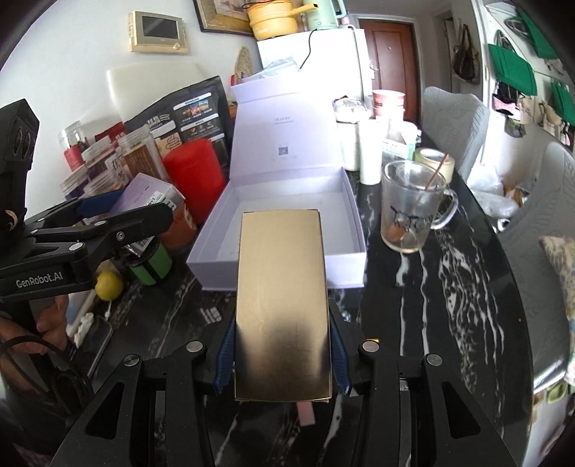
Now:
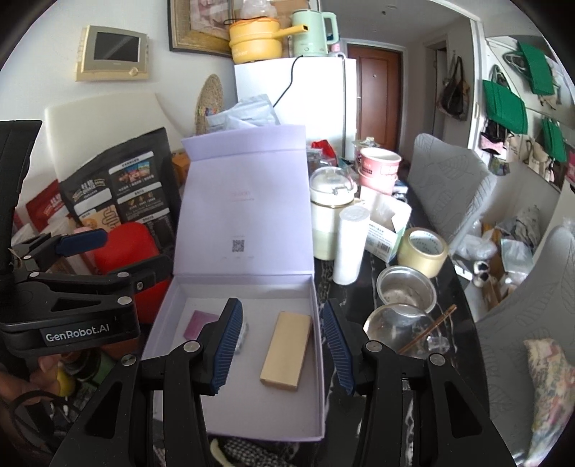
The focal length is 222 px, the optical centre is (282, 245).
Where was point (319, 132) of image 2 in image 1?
[340, 91]
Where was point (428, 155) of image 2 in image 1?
[436, 103]
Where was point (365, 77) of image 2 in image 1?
[380, 49]
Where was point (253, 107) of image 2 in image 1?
[282, 67]
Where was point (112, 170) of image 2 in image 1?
[176, 107]
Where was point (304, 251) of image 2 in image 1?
[335, 150]
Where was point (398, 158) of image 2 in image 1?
[402, 94]
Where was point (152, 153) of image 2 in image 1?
[210, 93]
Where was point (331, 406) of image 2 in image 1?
[369, 259]
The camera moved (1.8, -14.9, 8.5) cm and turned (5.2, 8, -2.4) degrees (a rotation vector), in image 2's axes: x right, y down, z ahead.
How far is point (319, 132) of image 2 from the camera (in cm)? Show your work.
In image 1: (340, 91)
Lens distortion: too large to triangulate
Depth ≈ 84.7 cm
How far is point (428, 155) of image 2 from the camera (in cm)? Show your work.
In image 1: (436, 103)
Lens distortion: too large to triangulate
Depth ≈ 59.2 cm
